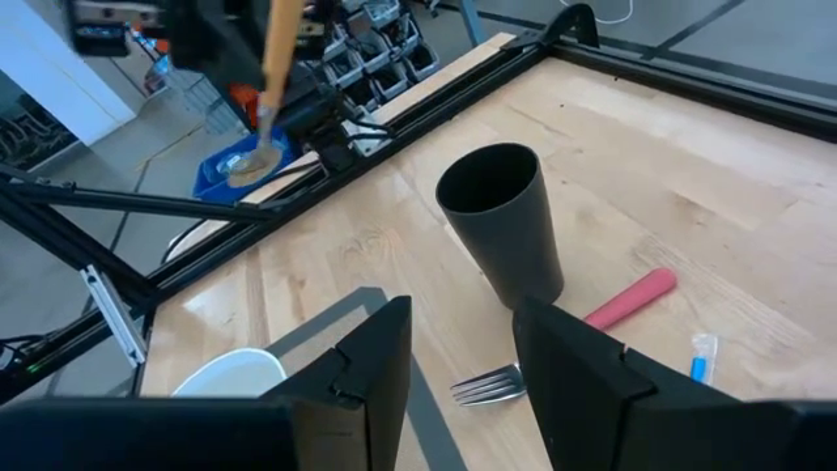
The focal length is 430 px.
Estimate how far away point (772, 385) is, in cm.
25.8
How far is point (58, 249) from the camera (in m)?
0.55
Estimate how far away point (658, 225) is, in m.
0.37
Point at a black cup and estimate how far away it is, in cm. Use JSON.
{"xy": [513, 263], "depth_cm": 31.6}
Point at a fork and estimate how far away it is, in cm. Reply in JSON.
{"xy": [498, 385], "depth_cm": 32.5}
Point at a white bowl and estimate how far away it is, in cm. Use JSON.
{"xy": [245, 372], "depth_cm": 37.5}
